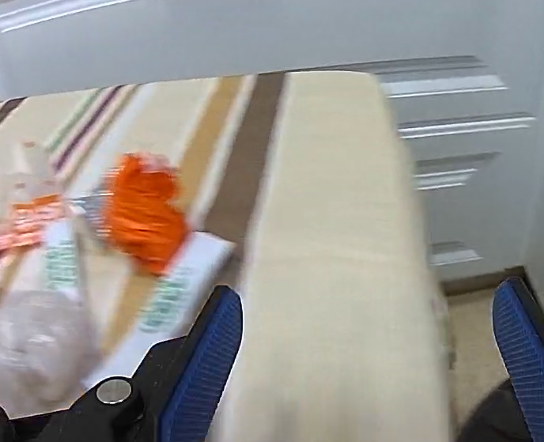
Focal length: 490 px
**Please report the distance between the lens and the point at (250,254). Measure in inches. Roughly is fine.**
Close to 9 in.

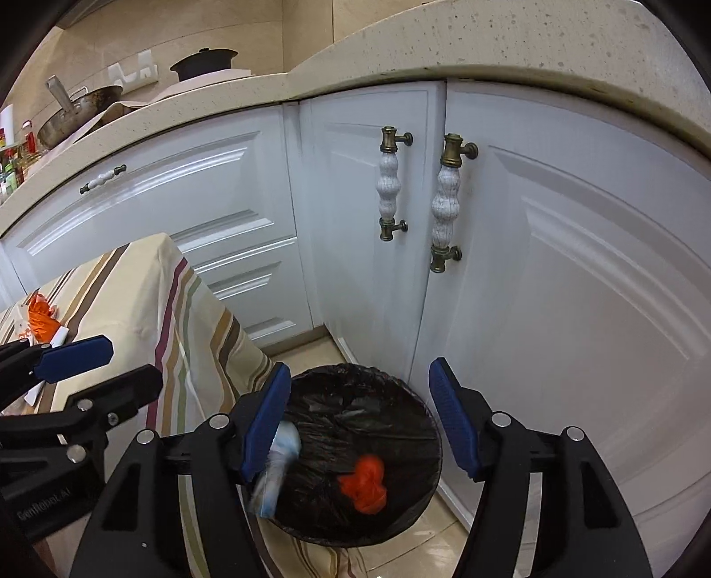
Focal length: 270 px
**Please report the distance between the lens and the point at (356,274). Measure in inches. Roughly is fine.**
Close to 18 in.

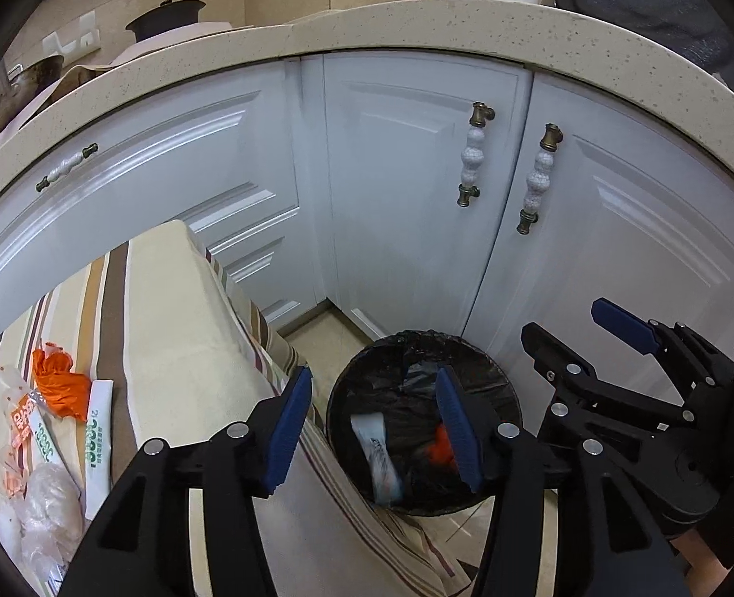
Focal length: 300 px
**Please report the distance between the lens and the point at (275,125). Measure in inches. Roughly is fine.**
Close to 18 in.

